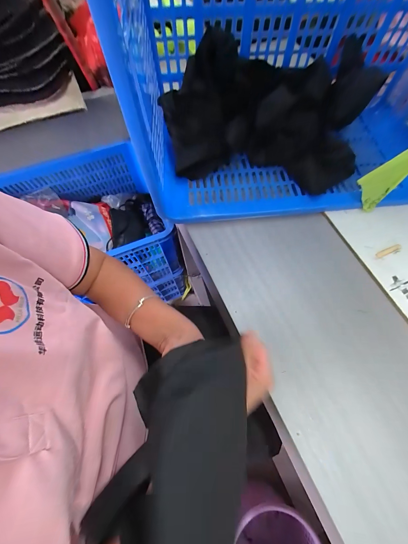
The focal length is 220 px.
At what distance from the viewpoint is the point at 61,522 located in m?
0.178

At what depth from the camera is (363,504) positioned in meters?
0.293

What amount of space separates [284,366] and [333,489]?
0.555 ft

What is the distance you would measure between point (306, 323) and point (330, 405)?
131 mm

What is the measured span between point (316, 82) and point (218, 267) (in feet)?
1.300

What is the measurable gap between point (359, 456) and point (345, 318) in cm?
20.6

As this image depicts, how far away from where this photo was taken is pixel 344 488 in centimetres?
30.1

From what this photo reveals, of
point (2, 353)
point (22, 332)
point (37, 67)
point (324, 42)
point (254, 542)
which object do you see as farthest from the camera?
point (254, 542)

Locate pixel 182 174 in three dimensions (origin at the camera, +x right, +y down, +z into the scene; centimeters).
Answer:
(-4.5, -21.1, 48.4)

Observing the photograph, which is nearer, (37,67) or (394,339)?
(394,339)

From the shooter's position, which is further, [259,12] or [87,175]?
[87,175]

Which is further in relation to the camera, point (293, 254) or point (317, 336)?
point (293, 254)

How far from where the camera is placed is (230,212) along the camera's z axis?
0.460m

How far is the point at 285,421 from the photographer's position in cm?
33.9

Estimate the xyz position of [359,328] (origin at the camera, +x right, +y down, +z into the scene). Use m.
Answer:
(0.277, 0.100, 0.377)

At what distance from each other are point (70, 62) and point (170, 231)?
0.492 meters

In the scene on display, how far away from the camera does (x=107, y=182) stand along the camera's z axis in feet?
2.852

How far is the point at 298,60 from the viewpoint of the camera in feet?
1.621

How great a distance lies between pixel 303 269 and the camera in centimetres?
42.2

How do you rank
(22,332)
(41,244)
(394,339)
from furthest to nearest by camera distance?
(394,339), (41,244), (22,332)

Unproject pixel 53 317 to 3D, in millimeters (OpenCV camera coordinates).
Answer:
(-151, 46, 229)

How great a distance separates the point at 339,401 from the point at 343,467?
0.086 m

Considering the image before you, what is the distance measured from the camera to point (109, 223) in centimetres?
86.8
